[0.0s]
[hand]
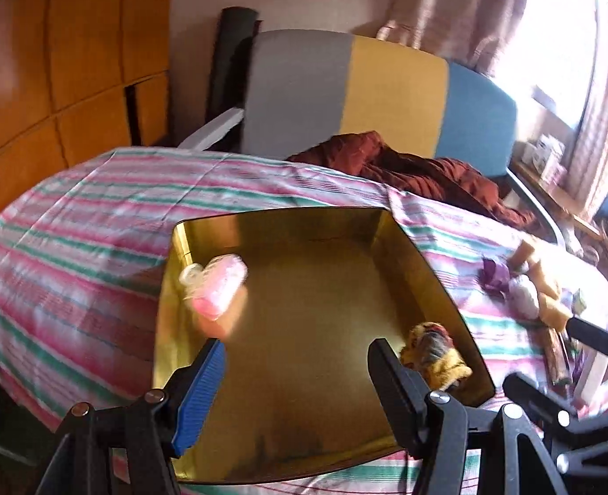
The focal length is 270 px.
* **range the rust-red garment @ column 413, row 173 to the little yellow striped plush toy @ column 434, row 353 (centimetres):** 53.9
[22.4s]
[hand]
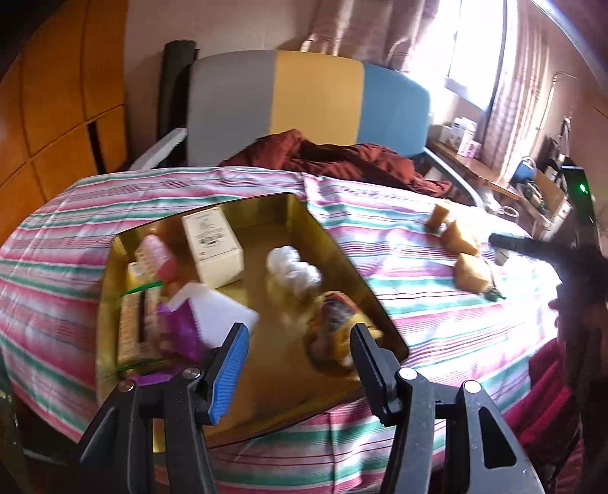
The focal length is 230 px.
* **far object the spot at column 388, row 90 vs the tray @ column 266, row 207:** spot at column 388, row 90
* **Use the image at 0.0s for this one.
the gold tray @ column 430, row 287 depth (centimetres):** 28.0
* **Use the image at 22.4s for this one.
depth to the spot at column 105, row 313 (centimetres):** 18.2
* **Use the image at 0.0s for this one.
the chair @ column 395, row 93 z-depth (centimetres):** 85.8
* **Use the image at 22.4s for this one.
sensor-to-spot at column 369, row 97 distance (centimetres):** 80.0
